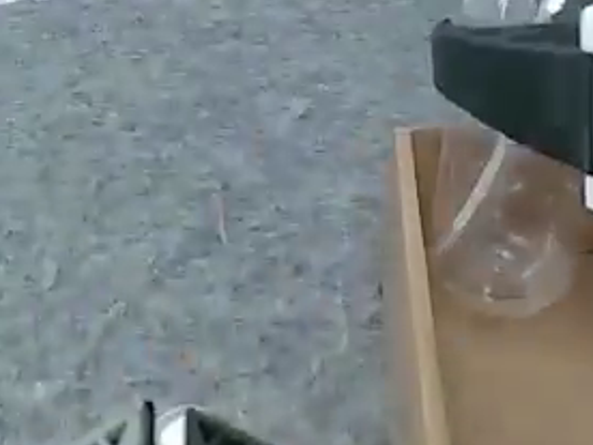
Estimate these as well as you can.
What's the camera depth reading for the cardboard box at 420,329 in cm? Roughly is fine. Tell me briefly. Somewhere near 25 centimetres.
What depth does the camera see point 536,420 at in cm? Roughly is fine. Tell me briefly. Point 536,420 sits about 31 centimetres away.
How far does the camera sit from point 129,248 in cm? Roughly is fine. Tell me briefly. Around 37 centimetres.
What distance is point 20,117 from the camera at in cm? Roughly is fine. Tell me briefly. Roughly 43 centimetres.
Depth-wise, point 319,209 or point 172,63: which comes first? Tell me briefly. Point 319,209, it seems.
